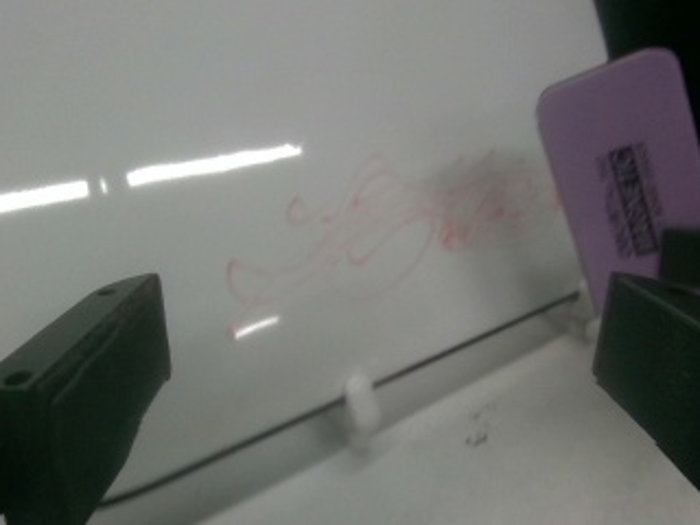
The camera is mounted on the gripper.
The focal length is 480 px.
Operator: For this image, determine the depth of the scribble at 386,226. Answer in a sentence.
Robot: The z-distance from the camera to the scribble at 386,226 is 21.9 centimetres.
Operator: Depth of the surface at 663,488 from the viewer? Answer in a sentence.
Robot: From the viewpoint of this photo, the surface at 663,488 is 21.5 centimetres away.
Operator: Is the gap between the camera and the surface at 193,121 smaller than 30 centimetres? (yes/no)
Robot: yes
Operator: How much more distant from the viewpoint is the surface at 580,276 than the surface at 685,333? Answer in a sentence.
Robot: The offset in depth of the surface at 580,276 relative to the surface at 685,333 is 21.6 centimetres.
